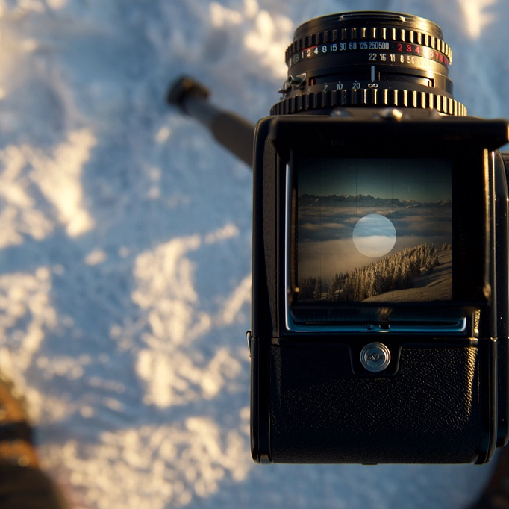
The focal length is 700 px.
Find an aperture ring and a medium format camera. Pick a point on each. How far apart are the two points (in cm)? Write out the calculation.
Aperture ring: pixel (369, 101), depth ≈ 26.5 cm
Medium format camera: pixel (380, 253), depth ≈ 24.8 cm
Difference in the image plane ≈ 5.8 cm
Depth difference = 26.5 - 24.8 = 1.7 cm
Total distance = √(difference in the image plane² + depth difference²) = √(5.8² + 1.7²) = 6.0 cm
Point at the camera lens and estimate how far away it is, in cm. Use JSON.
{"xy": [368, 65], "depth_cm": 27.4}
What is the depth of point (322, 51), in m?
0.279
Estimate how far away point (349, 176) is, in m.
0.246
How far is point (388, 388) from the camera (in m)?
0.261
